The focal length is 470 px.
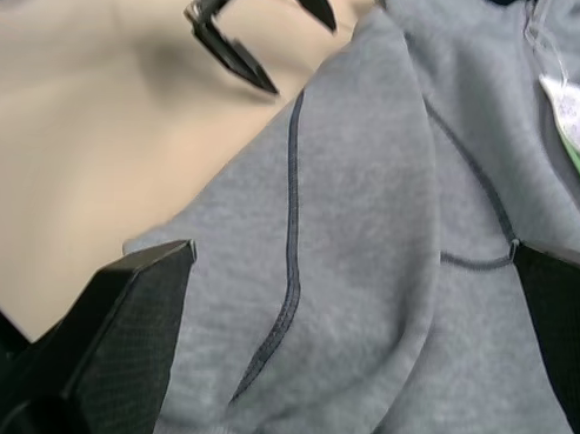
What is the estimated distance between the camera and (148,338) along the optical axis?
0.078 meters

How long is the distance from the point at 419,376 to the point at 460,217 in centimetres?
10.3

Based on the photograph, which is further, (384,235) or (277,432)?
(384,235)

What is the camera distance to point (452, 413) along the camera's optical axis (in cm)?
17.1

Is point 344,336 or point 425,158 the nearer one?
point 344,336

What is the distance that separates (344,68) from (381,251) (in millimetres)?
160

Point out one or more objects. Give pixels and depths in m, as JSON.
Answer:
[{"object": "hem", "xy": [335, 407], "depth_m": 0.166}]

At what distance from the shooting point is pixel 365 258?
228 millimetres

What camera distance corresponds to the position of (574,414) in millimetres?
75

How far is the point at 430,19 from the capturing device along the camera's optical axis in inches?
15.27

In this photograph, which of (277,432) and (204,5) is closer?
(277,432)

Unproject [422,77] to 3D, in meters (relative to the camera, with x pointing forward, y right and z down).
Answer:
(0.342, 0.100, -0.105)

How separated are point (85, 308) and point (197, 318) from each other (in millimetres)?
132

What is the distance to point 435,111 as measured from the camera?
31.6cm

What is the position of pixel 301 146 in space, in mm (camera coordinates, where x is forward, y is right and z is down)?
(284, 8, -43)

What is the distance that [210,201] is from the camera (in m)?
0.247

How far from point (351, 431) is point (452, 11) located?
0.388 m

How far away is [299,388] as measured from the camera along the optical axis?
0.563ft
